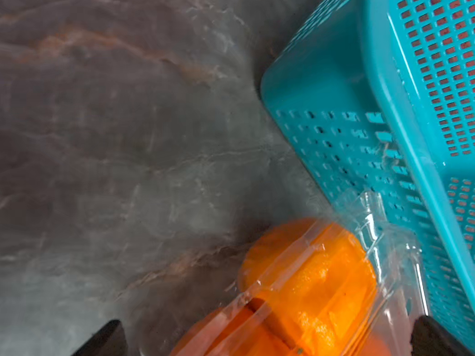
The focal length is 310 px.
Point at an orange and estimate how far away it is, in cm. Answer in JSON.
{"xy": [317, 289], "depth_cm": 15.0}
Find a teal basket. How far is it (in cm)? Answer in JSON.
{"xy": [398, 92], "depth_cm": 10.6}
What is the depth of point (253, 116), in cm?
19.9
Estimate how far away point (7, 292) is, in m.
0.12
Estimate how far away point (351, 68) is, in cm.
12.1
